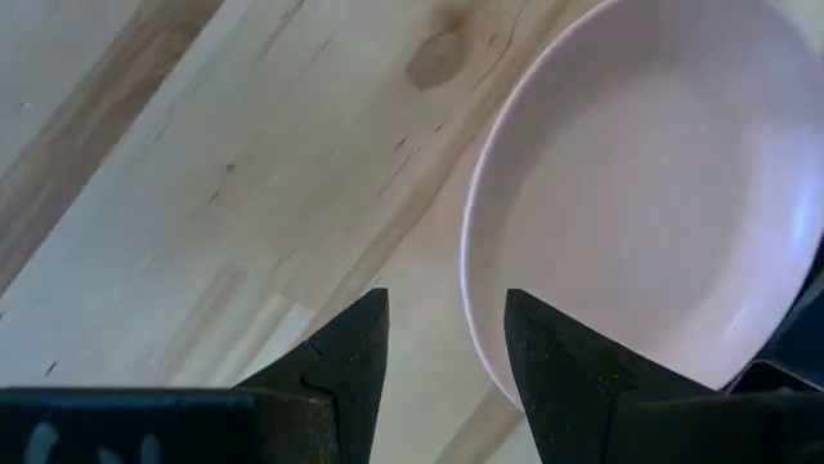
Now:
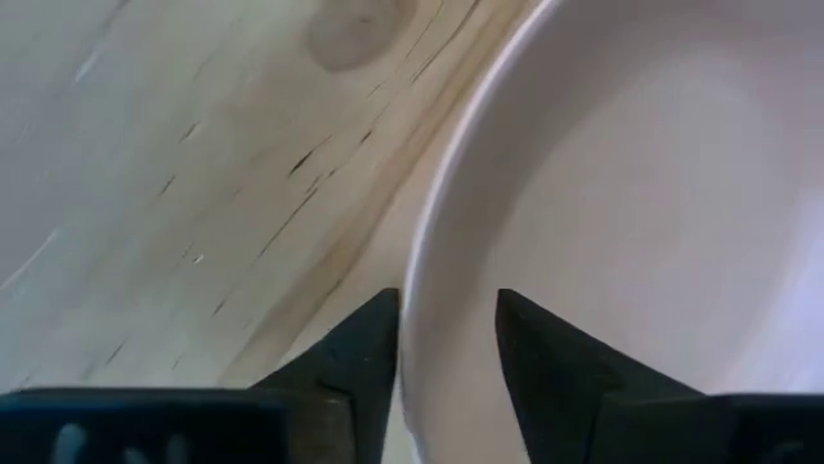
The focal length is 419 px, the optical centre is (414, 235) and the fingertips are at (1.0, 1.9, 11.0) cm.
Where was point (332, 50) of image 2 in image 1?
[421, 78]
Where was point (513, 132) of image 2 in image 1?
[529, 126]
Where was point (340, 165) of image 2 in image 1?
[424, 144]
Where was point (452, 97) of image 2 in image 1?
[492, 104]
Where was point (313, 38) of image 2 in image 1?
[411, 71]
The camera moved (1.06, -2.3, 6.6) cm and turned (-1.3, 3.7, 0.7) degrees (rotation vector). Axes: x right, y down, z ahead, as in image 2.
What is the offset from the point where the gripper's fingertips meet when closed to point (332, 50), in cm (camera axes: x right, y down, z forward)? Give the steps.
Same point in image 1: (421, 78)
Lens distortion: small
Corrected for the turn = (421, 78) rotated by (1.3, -3.7, -0.7) degrees = (392, 67)
Parallax in x = 392 − 332 = 60 px
Pixels from centre = 392 − 414 = -22 px
Depth = (focal length × move right − pixels from centre × move ahead) ÷ parallax = (419 × 1.06 − (-22) × 6.6) ÷ 60 = (444.14 − (-145.2)) ÷ 60 = 589.34 ÷ 60 = 9.8 cm
Right of the camera = (x − centre x) × depth ÷ focal length = (332 − 414) × 9.8 ÷ 419 = -1.9 cm
Down from the camera = (y − centre y) × depth ÷ focal length = (50 − 235) × 9.8 ÷ 419 = -4.3 cm
Offset = (right, down, depth) − fingertips = (-1.9, -4.3, 9.8) − (1.0, 1.9, 11.0) = (-2.9, -6.2, -1.2) cm
Would the fingertips close on that exact spot? no
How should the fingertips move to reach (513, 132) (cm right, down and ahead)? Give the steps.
Same point in image 1: (529, 126)
Lens distortion: small
Corrected for the turn = (529, 126) rotated by (1.3, -3.7, -0.7) degrees = (500, 116)
Parallax in y = 116 − 132 = -16 px
Pixels from centre = 116 − 235 = -119 px
Depth = (focal length × move down − pixels from centre × move ahead) ÷ parallax = (419 × (-2.3) − (-119) × 6.6) ÷ (-16) = (-963.7 − (-785.4)) ÷ (-16) = -178.3 ÷ (-16) = 11.1 cm
Right of the camera = (x − centre x) × depth ÷ focal length = (513 − 414) × 11.1 ÷ 419 = 2.6 cm
Down from the camera = (y − centre y) × depth ÷ focal length = (132 − 235) × 11.1 ÷ 419 = -2.7 cm
Offset = (right, down, depth) − fingertips = (2.6, -2.7, 11.1) − (1.0, 1.9, 11.0) = (1.6, -4.6, 0.1) cm
Would the fingertips close on that exact spot? no
